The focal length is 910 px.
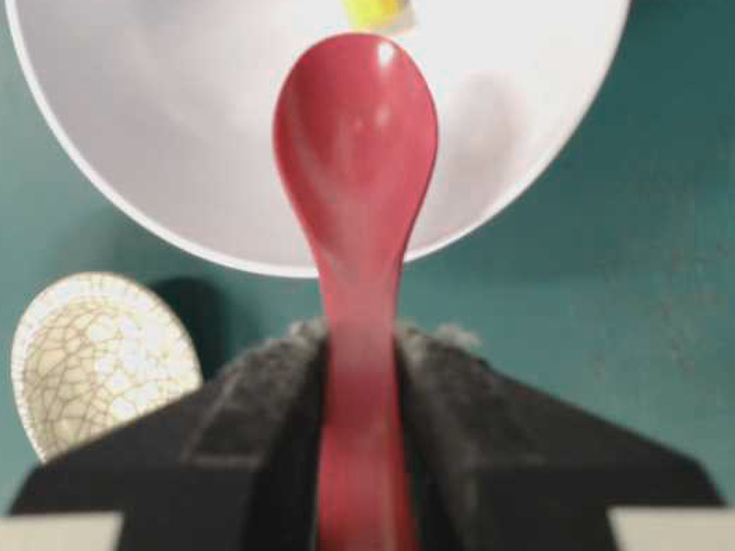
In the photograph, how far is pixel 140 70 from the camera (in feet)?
0.817

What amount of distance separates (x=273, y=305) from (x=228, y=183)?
59mm

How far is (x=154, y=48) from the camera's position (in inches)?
9.98

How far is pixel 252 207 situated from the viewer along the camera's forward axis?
0.247m

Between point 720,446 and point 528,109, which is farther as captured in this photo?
point 720,446

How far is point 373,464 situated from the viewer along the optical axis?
14.9cm

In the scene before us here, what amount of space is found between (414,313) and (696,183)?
0.094 metres

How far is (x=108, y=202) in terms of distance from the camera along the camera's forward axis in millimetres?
300

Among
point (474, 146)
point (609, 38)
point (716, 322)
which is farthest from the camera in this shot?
point (716, 322)

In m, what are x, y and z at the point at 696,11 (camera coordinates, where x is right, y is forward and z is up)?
(0.094, 0.265, 0.076)

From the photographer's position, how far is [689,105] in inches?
10.60

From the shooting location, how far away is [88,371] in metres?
0.297

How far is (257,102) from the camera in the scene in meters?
0.267

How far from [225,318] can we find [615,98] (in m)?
0.141

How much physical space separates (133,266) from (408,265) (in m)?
0.092

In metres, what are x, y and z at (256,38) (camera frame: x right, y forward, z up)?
(-0.033, 0.269, 0.070)

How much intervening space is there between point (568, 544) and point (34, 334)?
0.239 m

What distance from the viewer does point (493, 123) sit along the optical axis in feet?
0.804

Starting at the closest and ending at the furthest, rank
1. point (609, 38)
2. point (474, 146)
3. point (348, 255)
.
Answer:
1. point (348, 255)
2. point (609, 38)
3. point (474, 146)

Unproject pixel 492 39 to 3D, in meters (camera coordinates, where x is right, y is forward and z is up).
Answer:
(0.035, 0.257, 0.066)

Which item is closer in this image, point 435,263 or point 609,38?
point 609,38

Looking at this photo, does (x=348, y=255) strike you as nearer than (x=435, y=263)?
Yes

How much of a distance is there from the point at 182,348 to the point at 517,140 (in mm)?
119
